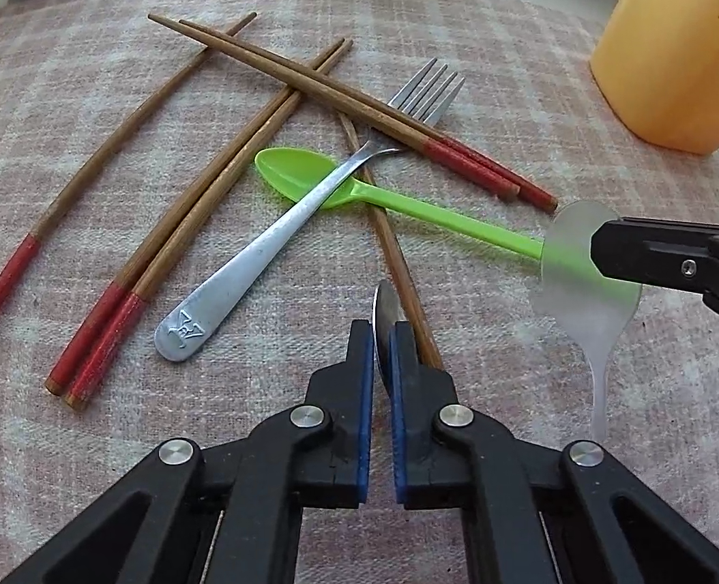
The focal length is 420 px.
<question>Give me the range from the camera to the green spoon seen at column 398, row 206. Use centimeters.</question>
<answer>Estimated at 15.9 centimeters.</answer>
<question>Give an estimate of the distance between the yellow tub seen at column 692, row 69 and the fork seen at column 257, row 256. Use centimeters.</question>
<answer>Roughly 25.0 centimeters in a straight line.</answer>
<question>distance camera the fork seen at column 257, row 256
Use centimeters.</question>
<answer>The camera is 14.7 centimeters from the fork seen at column 257, row 256.</answer>
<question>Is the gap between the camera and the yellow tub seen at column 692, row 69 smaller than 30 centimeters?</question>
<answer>Yes</answer>
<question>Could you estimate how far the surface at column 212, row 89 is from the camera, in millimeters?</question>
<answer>Close to 180 millimeters.</answer>
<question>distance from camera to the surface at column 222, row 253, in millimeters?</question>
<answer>It's 150 millimeters away.</answer>
